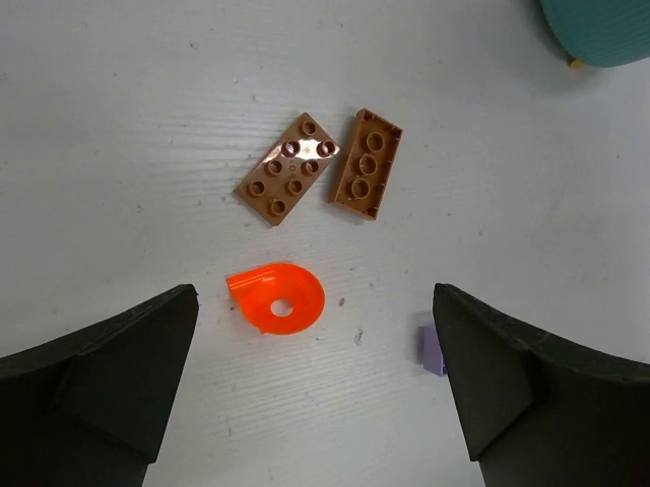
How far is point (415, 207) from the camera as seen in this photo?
0.28 m

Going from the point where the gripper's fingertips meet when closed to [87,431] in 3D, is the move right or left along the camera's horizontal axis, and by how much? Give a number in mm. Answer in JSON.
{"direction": "left", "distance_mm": 45}

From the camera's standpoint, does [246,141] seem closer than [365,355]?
Yes

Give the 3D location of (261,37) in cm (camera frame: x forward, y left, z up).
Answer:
(23.1, 3.9, 12.4)

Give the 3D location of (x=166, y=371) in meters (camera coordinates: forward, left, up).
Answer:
(0.123, 0.050, -0.038)

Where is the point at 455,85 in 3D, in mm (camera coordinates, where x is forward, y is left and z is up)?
(293, -95, 121)

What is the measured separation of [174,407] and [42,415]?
0.16 m

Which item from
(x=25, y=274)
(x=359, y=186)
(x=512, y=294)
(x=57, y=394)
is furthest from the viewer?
(x=512, y=294)

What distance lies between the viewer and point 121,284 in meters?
0.20

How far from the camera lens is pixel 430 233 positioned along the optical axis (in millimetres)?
288

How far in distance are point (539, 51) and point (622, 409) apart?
1.188 ft

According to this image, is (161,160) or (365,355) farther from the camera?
(365,355)

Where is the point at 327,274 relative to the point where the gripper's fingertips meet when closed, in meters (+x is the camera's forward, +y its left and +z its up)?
(0.105, -0.006, 0.000)

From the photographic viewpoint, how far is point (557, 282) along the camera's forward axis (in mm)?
351

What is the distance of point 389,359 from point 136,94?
0.22 m

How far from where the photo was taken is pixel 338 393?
261mm

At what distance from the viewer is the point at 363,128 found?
0.25m

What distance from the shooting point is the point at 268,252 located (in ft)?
0.78

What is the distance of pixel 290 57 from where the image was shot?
9.39 inches

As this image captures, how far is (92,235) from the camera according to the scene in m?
0.20

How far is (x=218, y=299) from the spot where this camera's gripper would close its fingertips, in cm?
9.5

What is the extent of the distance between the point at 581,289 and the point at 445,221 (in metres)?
0.17

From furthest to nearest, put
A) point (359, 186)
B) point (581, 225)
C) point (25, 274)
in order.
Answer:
point (581, 225)
point (359, 186)
point (25, 274)

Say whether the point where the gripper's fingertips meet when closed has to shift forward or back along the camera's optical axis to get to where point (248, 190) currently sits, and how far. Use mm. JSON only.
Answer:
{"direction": "forward", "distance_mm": 70}

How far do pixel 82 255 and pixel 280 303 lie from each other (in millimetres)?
107

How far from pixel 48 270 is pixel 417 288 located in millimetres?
222

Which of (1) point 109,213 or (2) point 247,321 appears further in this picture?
(2) point 247,321
